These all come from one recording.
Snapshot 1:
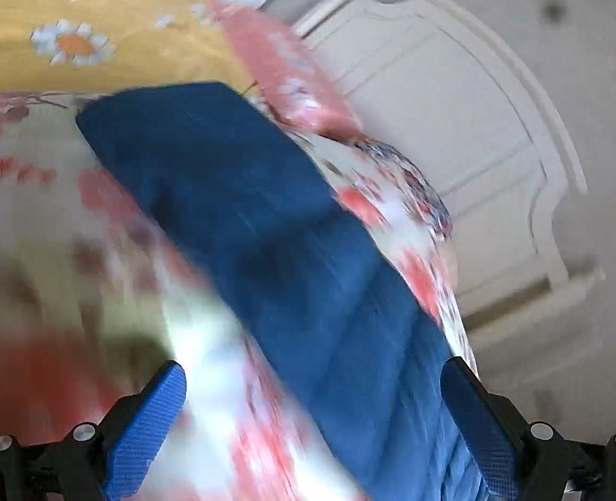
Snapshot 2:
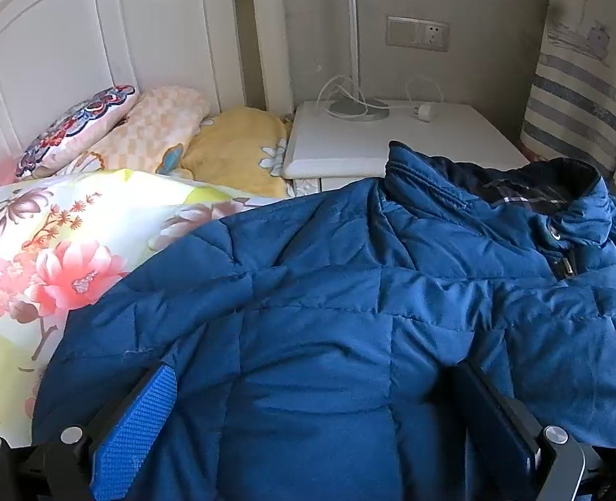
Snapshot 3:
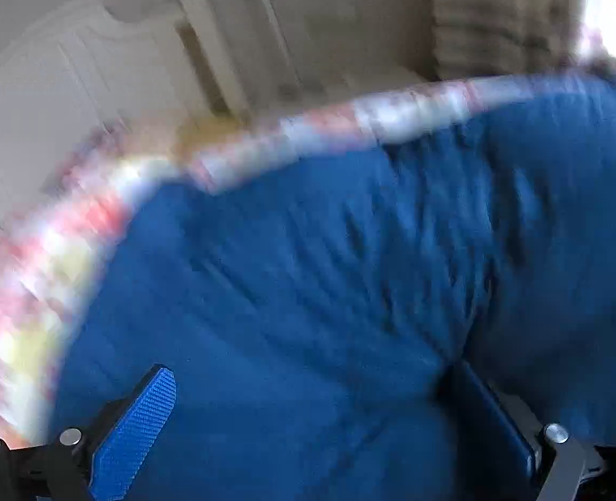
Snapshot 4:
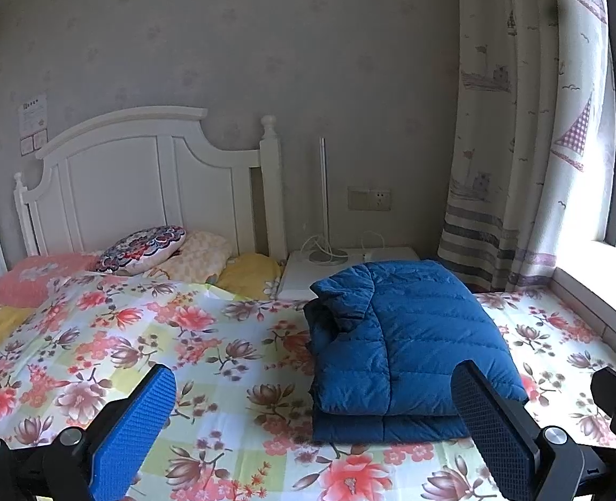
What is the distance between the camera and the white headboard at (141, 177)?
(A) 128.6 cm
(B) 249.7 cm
A
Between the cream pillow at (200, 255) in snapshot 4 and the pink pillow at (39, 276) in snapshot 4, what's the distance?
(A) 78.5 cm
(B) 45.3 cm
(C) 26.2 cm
A
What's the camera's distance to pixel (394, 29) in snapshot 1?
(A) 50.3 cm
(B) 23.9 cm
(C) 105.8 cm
C
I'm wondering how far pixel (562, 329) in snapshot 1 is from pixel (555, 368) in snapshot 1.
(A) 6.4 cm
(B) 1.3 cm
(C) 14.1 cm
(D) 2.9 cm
C
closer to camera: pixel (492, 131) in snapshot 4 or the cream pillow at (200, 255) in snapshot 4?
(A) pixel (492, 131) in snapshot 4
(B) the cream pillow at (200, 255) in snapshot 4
A
